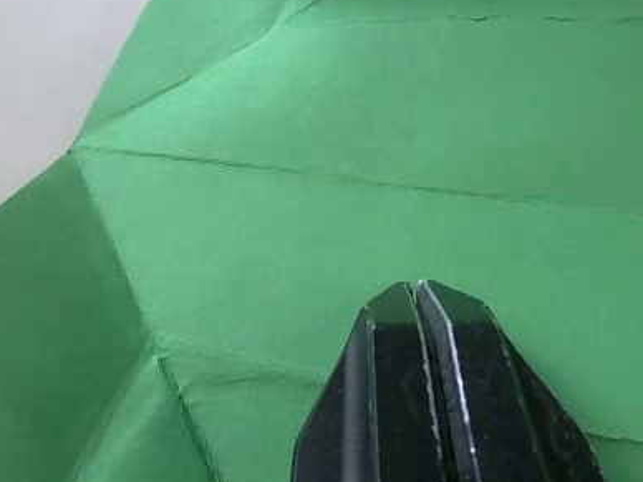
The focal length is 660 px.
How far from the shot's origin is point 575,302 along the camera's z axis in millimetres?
97

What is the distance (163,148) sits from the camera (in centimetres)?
13.0

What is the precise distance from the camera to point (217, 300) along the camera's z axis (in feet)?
0.36

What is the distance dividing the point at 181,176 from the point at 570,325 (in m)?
0.07

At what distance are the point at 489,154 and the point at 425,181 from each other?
1.2cm

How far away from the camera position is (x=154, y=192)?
0.12 metres

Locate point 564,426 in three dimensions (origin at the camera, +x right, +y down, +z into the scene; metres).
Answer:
(0.025, 0.019, 0.066)

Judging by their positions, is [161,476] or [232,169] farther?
[232,169]

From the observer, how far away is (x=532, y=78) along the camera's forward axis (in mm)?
118

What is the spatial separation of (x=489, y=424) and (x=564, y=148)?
6.4 centimetres

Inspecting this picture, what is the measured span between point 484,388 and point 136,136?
0.09 m

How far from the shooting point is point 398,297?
0.09 m

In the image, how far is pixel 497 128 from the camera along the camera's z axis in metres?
0.12

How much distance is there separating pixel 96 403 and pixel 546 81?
0.306 ft

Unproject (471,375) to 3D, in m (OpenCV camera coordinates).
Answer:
(0.016, 0.014, 0.067)

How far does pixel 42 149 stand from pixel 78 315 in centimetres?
5.1

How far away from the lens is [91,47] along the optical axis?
15.7 cm

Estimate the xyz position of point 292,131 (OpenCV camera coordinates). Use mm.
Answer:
(-5, -21, 125)

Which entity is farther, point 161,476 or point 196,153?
point 196,153

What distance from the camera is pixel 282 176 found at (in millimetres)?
120

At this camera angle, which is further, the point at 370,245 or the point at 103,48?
the point at 103,48
